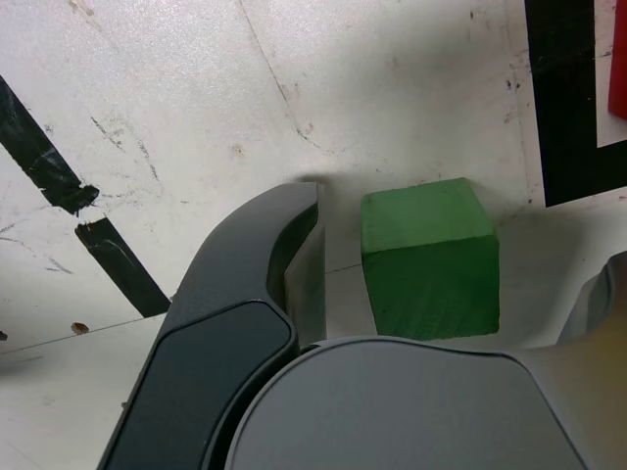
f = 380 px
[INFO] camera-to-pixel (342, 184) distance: 14 cm
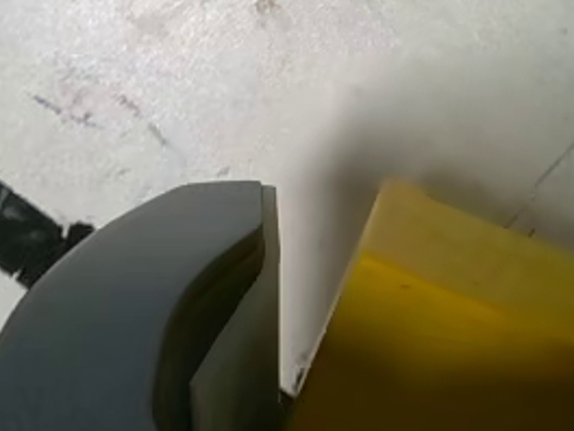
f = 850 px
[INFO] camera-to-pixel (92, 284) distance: 9 cm
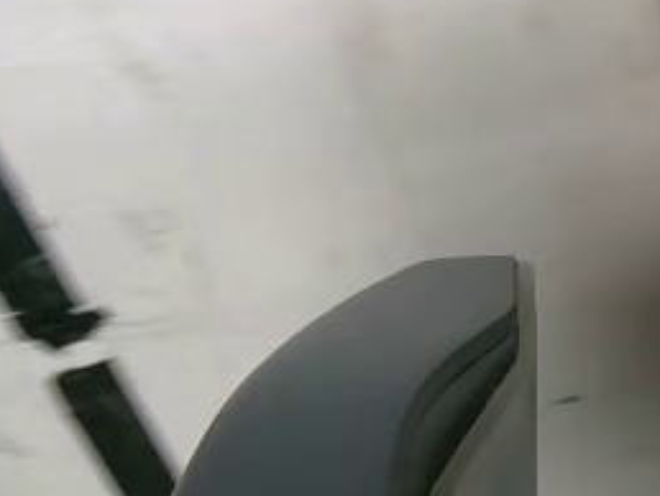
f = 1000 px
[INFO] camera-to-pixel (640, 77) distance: 26 cm
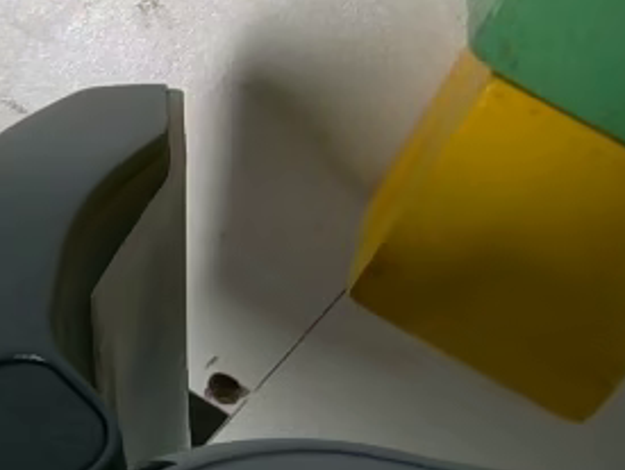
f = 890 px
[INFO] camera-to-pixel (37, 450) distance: 7 cm
